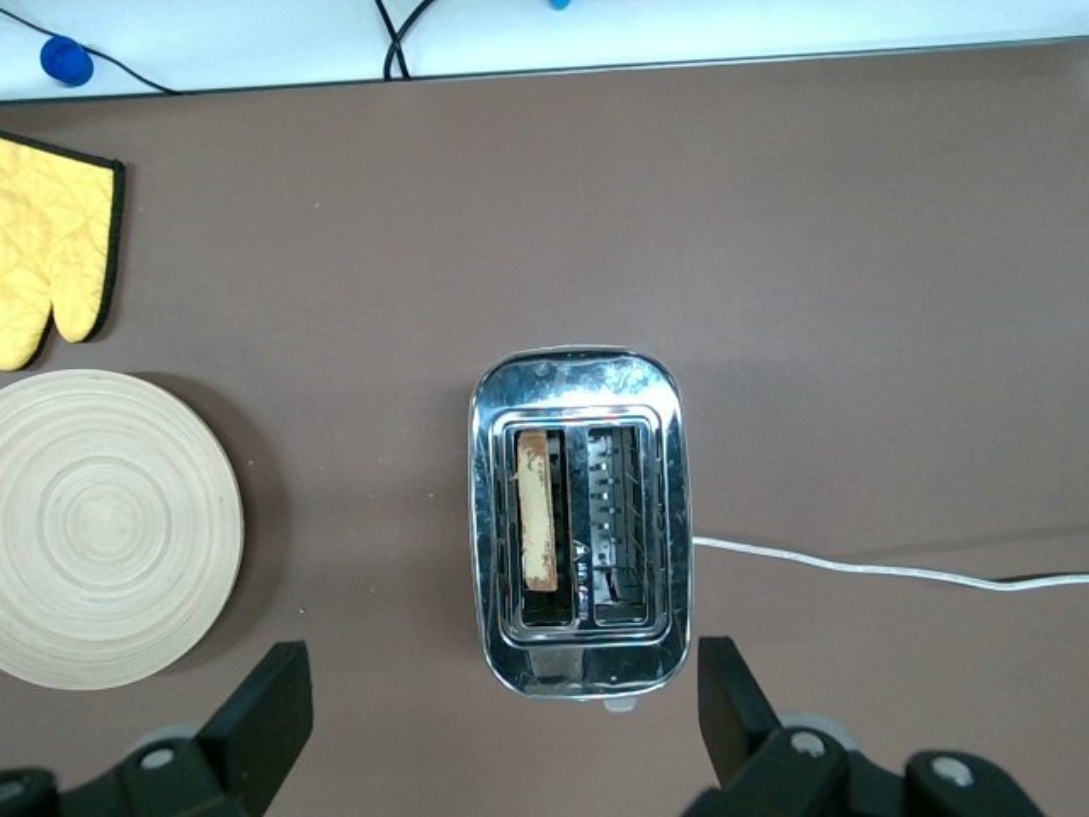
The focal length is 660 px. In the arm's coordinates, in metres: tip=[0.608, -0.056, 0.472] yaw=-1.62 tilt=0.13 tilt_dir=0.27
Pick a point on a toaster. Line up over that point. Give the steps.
Toaster: pixel (577, 400)
Going straight down, the gripper lands at: (546, 503)
Offset right in the picture ≈ 0.022 m
Offset up in the picture ≈ 0.069 m
Picture right, in the arm's axes = (cos(yaw), sin(yaw)) = (cos(-1.62), sin(-1.62)) = (-0.049, -0.999)
Picture up, in the arm's axes = (-sin(yaw), cos(yaw)) = (0.999, -0.049)
Move = offset right * picture right + offset up * picture up = 0.022 * (-0.049, -0.999) + 0.069 * (0.999, -0.049) = (0.068, -0.025) m
New position = tip + move = (0.608, -0.056) + (0.068, -0.025) = (0.676, -0.081) m
Length of the move = sqrt(0.068^2 + (-0.025)^2) = 0.072 m
Lined up already (within 0.02 m)? 0.072 >= 0.02, so no
